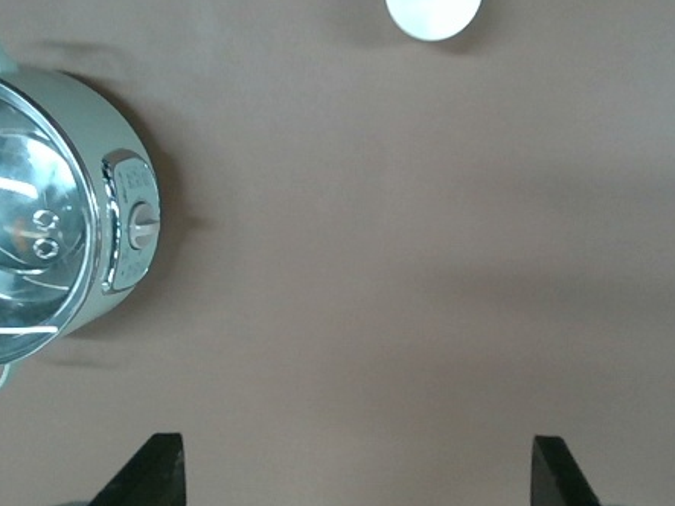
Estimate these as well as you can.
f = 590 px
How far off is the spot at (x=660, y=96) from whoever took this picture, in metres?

I'd estimate 0.529 metres.

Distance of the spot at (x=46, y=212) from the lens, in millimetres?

Depth: 544 millimetres.

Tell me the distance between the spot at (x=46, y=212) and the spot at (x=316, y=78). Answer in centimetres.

Looks like 26.9 centimetres.

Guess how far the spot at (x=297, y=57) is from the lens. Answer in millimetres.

The camera is 555 millimetres from the spot at (x=297, y=57).

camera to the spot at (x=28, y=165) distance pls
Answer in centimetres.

54.1 centimetres or so.

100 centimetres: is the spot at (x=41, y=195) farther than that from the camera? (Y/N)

N

